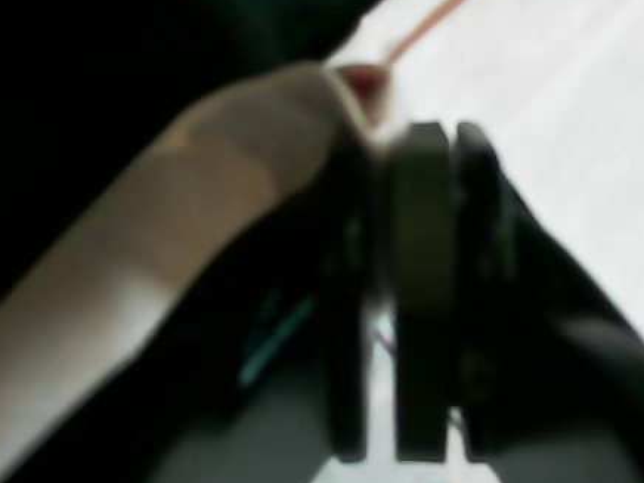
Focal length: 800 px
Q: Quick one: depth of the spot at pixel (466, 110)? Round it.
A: About 6 inches.
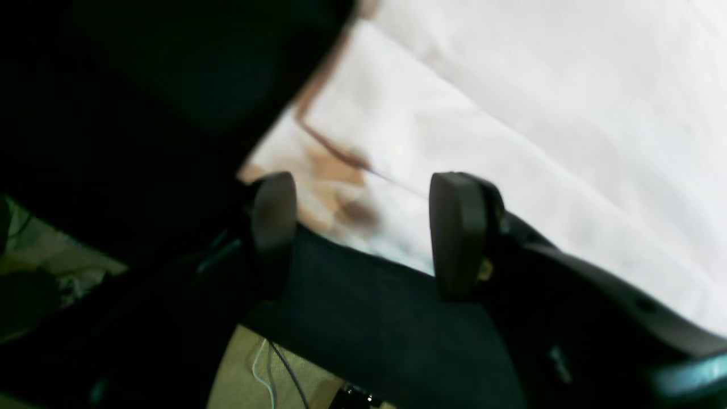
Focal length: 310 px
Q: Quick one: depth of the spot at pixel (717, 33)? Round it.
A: About 7 inches.
